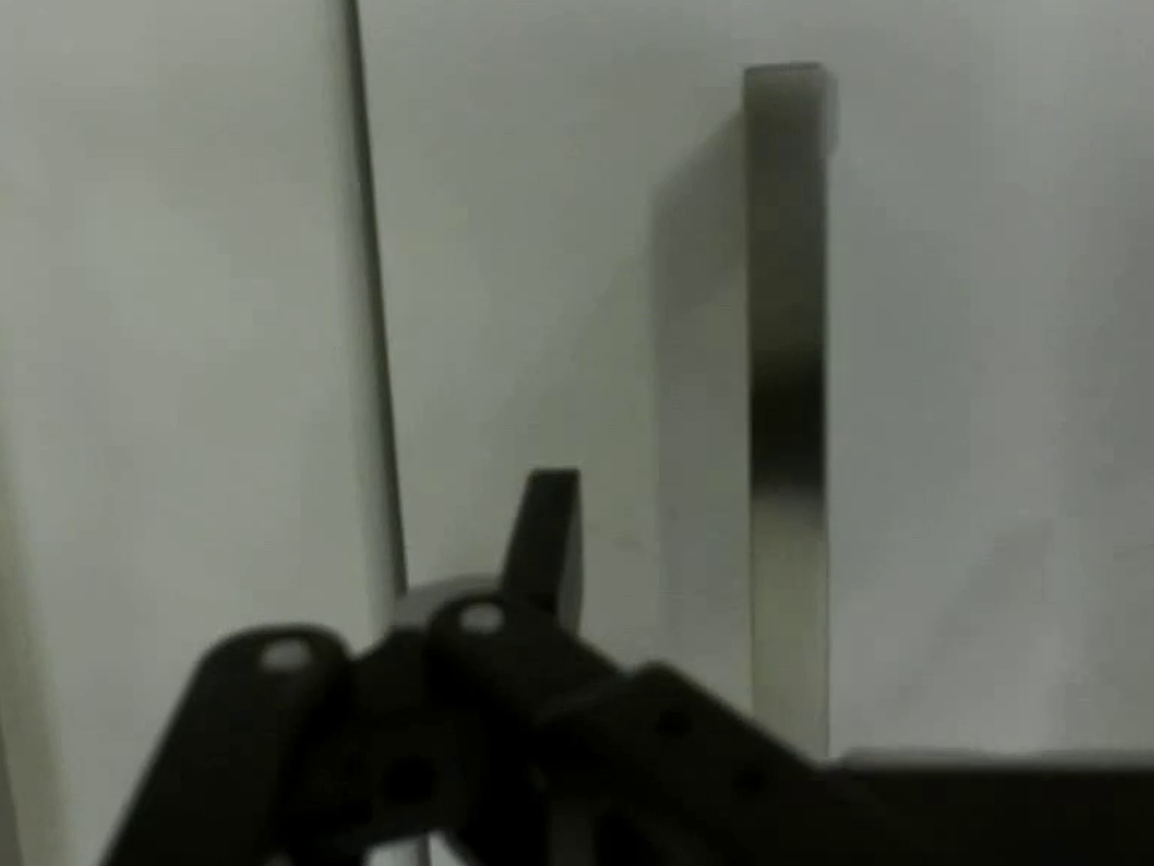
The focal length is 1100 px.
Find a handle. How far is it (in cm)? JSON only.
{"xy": [788, 88], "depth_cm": 16.8}
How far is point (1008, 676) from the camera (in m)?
0.209
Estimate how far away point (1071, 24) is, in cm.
18.2
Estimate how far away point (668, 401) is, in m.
0.210
